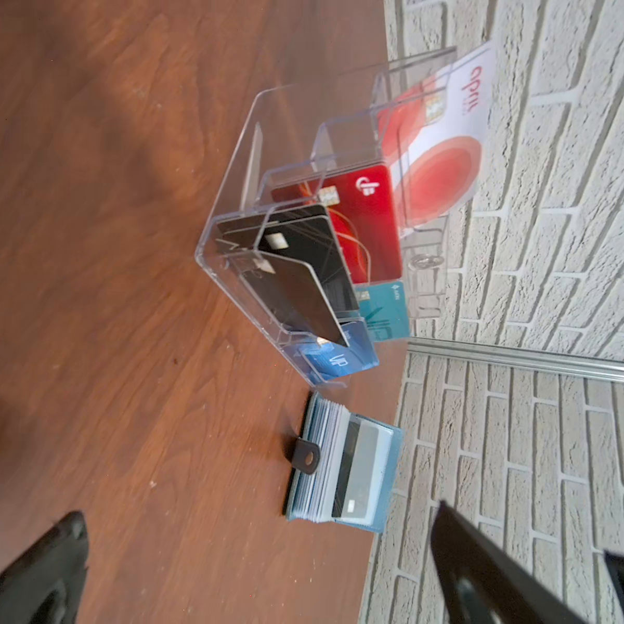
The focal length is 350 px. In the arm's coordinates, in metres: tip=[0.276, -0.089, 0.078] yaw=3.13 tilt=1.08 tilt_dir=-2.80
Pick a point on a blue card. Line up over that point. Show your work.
Blue card: pixel (382, 297)
Where the gripper would land: (90, 459)
Error right in the image ≈ 0.187 m
Error up in the image ≈ 0.043 m
Image right, in the arm's axes = (cos(yaw), sin(yaw)) = (cos(3.13), sin(3.13)) = (-1.000, 0.012)
Image up, in the arm's axes = (-sin(yaw), cos(yaw)) = (-0.012, -1.000)
Move = error right × image right + error up × image up = 0.187 × (-1.000, 0.012) + 0.043 × (-0.012, -1.000) = (-0.188, -0.041) m
Goal = tip + move = (0.276, -0.089) + (-0.188, -0.041) = (0.088, -0.130) m
Length of the move = √((-0.188)² + (-0.041)²) = 0.192 m
Already lined up (within 0.02 m)? 0.192 ≥ 0.02, so no
